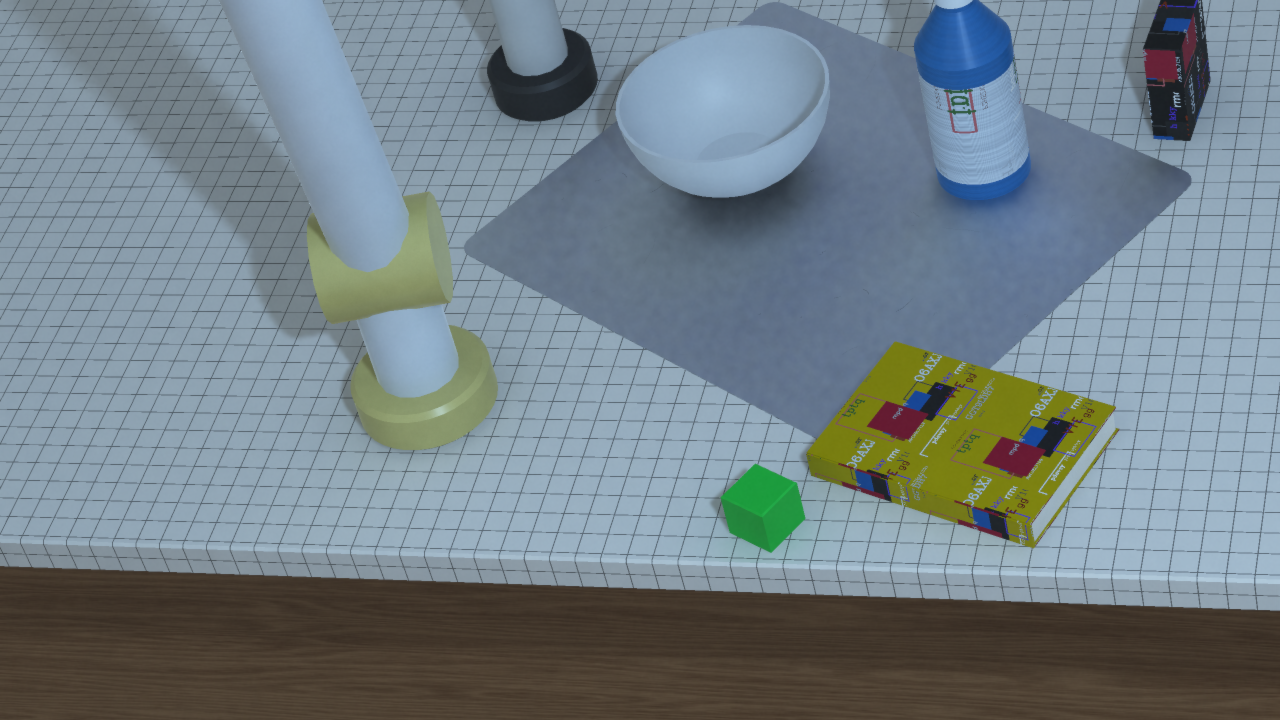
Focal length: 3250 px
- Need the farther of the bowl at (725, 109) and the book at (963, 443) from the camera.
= bowl
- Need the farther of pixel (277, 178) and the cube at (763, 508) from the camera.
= pixel (277, 178)
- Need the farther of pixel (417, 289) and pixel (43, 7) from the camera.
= pixel (43, 7)
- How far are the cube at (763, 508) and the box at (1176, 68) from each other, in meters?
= 0.48
